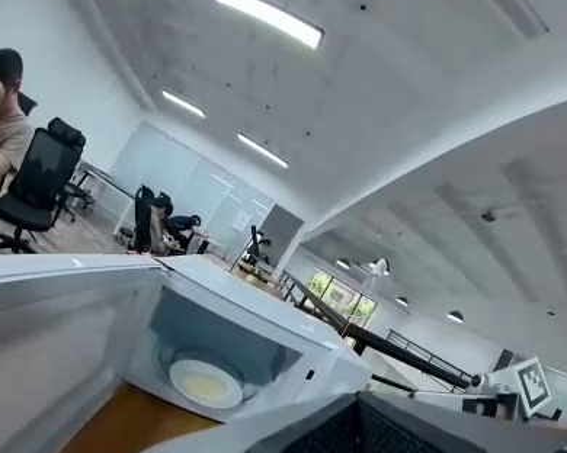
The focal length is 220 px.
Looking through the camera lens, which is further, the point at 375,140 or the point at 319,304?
the point at 375,140

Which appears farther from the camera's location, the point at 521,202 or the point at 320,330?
the point at 521,202

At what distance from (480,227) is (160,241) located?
15.766ft

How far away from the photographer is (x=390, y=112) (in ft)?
9.18

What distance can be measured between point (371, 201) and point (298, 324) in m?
2.00

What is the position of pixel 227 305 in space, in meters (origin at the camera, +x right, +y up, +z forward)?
(-0.098, -0.128, 0.363)

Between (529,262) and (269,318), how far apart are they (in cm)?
486.3

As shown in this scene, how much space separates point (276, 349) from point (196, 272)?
0.954ft

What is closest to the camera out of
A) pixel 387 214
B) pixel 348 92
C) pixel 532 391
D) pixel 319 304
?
pixel 532 391

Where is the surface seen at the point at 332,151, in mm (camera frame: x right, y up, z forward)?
(952, 1597, 4617)

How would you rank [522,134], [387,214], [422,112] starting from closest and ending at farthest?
[522,134]
[422,112]
[387,214]

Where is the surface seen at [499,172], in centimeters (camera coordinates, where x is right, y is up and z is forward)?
(267.3, 91.7, 203.9)

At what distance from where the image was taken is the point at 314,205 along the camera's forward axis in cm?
580.5

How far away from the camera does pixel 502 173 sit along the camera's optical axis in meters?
2.00

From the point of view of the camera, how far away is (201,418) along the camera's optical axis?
0.34 meters

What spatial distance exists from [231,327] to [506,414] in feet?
1.85

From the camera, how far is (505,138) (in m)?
0.70

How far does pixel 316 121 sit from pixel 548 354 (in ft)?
23.76

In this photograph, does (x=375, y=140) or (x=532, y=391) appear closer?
(x=532, y=391)

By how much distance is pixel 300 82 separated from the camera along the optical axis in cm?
352.8

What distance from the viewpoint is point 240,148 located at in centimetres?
569.9

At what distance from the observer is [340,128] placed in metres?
3.84

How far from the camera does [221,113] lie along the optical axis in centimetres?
570.6
